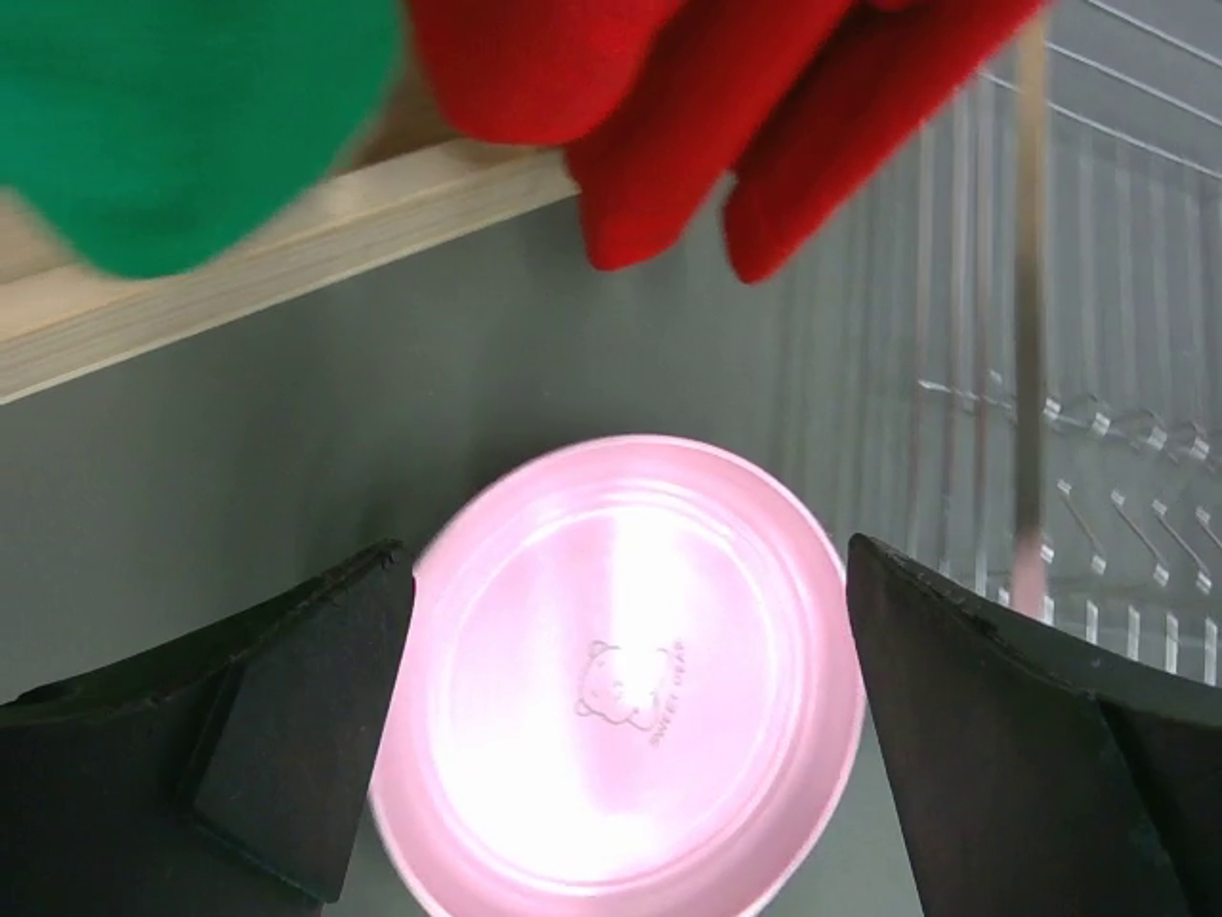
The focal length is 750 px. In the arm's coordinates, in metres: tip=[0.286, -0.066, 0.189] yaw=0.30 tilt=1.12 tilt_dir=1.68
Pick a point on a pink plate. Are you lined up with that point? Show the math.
Pink plate: pixel (619, 698)
Going straight down, the gripper lands at: (492, 586)
Offset right in the image ~ 0.054 m
Offset up in the image ~ -0.044 m
Image right, in the arm's axes = (cos(yaw), sin(yaw)) = (cos(0.30), sin(0.30)) = (0.955, 0.296)
Image up, in the arm's axes = (-sin(yaw), cos(yaw)) = (-0.296, 0.955)
Move = offset right * image right + offset up * image up = 0.054 * (0.955, 0.296) + (-0.044) * (-0.296, 0.955) = (0.065, -0.026) m
Goal = tip + move = (0.286, -0.066) + (0.065, -0.026) = (0.351, -0.092) m
Length of the move = sqrt(0.065**2 + (-0.026)**2) = 0.070 m
Lined up (within 0.02 m)? 0.070 >= 0.02, so no
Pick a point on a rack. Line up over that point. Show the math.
Rack: pixel (1068, 421)
Going straight down, the gripper lands at: (492, 586)
Offset right in the image ~ 0.340 m
Offset up in the image ~ 0.100 m
Image right, in the arm's axes = (cos(yaw), sin(yaw)) = (cos(0.30), sin(0.30)) = (0.955, 0.296)
Image up, in the arm's axes = (-sin(yaw), cos(yaw)) = (-0.296, 0.955)
Move = offset right * image right + offset up * image up = 0.340 * (0.955, 0.296) + 0.100 * (-0.296, 0.955) = (0.295, 0.196) m
Goal = tip + move = (0.286, -0.066) + (0.295, 0.196) = (0.581, 0.130) m
Length of the move = sqrt(0.295**2 + 0.196**2) = 0.354 m
Lined up already (within 0.02 m)? 0.354 >= 0.02, so no
